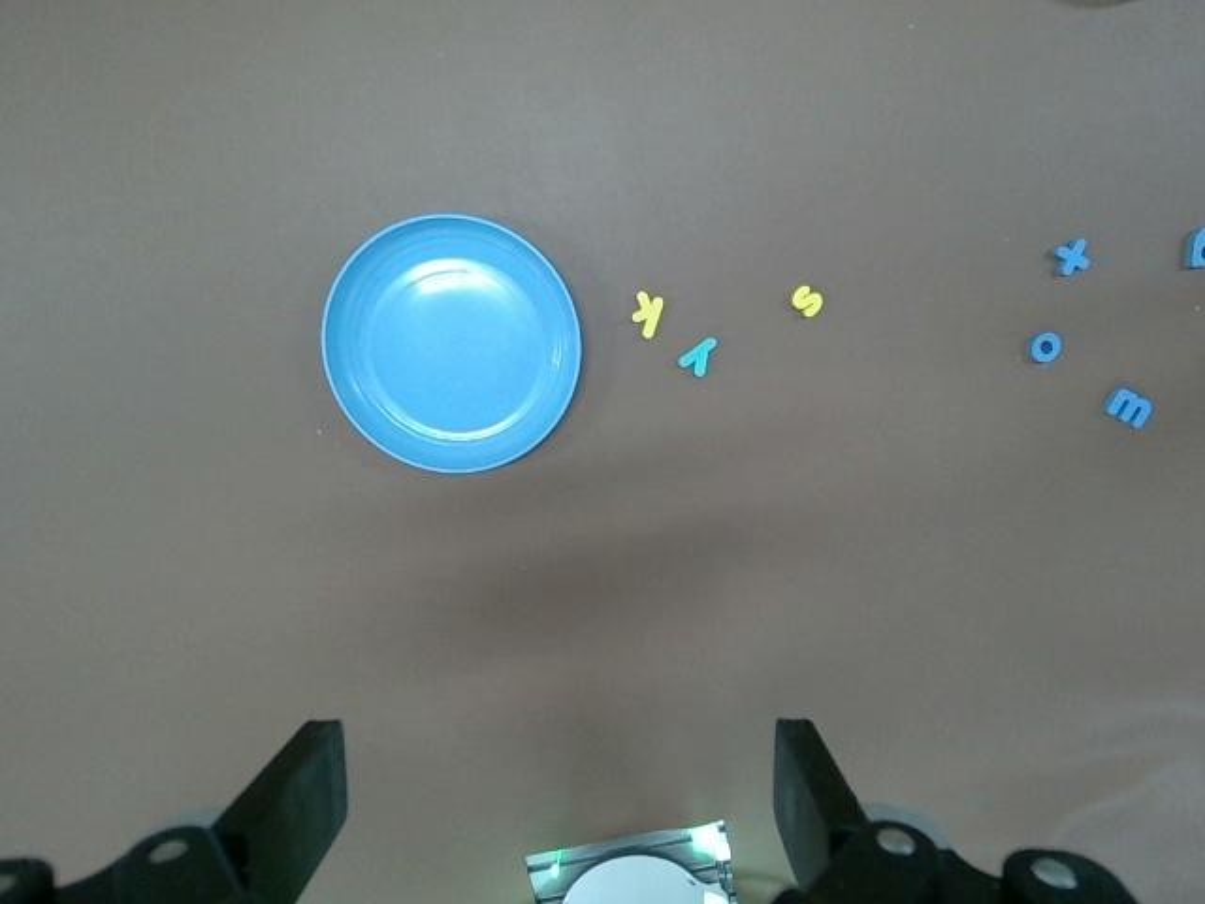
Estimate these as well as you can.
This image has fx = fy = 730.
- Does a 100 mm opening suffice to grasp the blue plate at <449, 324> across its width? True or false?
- false
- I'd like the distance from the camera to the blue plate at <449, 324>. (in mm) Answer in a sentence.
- Relative to the camera, the blue plate at <449, 324> sits at a depth of 576 mm.
